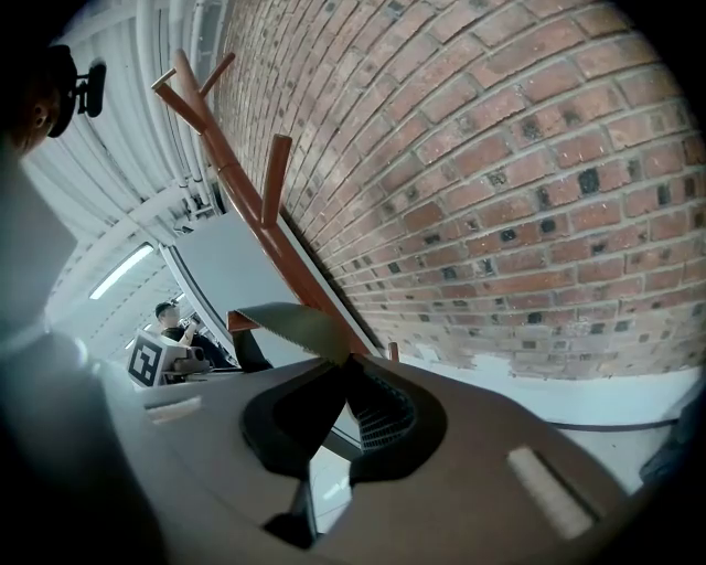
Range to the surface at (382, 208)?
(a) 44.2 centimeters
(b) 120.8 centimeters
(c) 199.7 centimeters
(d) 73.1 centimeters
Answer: a
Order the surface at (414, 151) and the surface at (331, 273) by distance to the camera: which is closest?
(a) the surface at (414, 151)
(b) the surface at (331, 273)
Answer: a
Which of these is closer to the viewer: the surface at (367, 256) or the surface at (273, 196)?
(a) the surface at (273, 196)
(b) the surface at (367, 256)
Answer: a
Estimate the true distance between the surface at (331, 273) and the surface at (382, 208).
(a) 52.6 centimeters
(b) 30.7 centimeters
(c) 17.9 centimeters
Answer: a
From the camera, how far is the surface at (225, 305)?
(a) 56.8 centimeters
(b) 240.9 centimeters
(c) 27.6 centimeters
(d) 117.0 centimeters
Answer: a
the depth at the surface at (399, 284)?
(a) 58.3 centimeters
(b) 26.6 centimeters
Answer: a
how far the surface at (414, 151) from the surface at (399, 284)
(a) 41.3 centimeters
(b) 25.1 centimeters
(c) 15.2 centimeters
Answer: a
